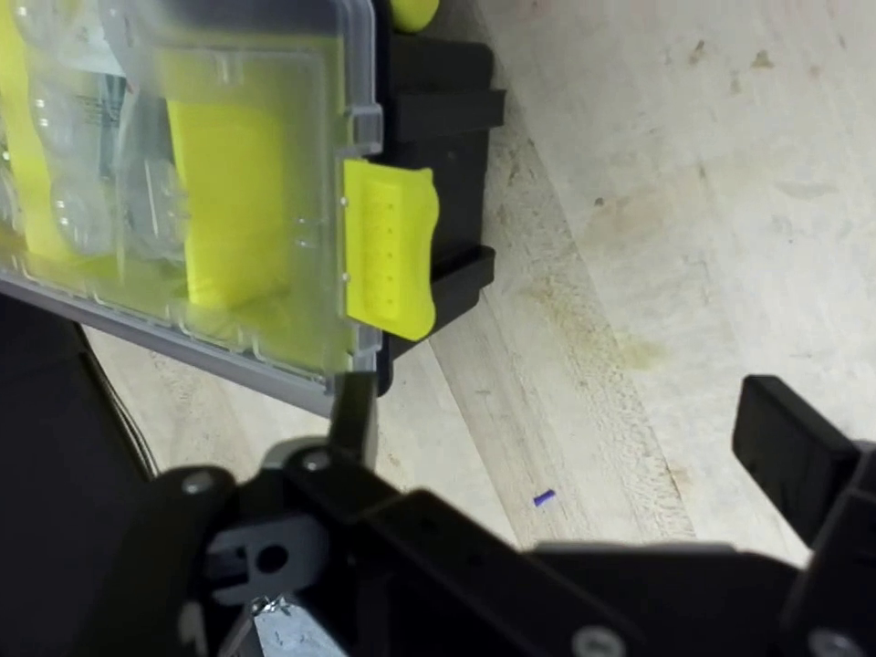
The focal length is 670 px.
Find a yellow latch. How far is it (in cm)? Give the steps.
Pixel: (390, 213)
Endpoints: (391, 167), (391, 332)
Apparent size = 332 - 167 = 165 px
True size: about 4.8 cm
Depth = focal length * true size / apparent size = 670 * 4.8 / 165 = 19.5 cm
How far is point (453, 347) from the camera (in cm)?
33.4
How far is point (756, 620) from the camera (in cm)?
8.5
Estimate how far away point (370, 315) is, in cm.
20.3
